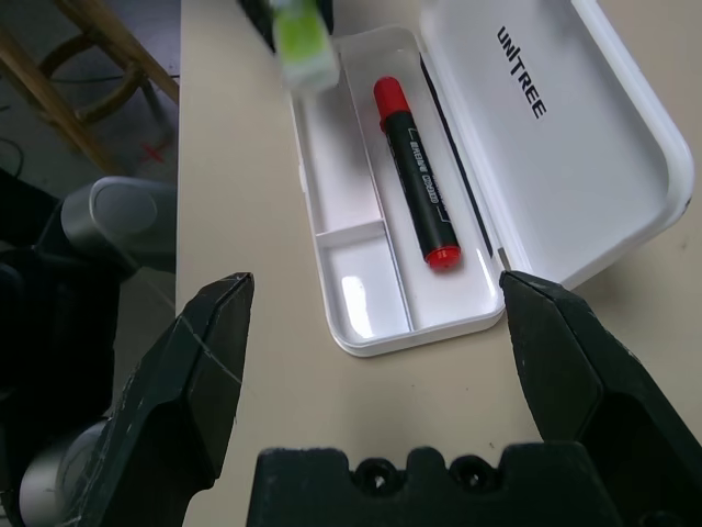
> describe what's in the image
A black gripper is over a beige table with an open white case holding a black and red marker, with a blurry green and white object near the top and a wooden stool off to the left.
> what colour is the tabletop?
The tabletop is beige.
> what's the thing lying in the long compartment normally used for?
It's a marker, used for writing or drawing.
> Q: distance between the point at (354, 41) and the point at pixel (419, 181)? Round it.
12 cm
